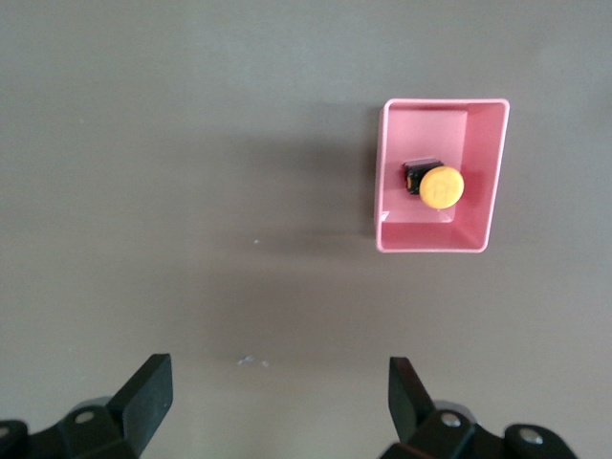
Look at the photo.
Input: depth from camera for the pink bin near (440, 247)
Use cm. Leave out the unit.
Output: 37.0
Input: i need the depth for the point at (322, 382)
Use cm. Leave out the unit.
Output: 50.4
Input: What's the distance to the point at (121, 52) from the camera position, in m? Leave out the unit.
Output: 0.374
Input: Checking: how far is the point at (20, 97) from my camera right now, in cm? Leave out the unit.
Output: 39.0
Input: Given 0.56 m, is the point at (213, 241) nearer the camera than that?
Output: yes
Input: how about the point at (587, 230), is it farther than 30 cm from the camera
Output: yes
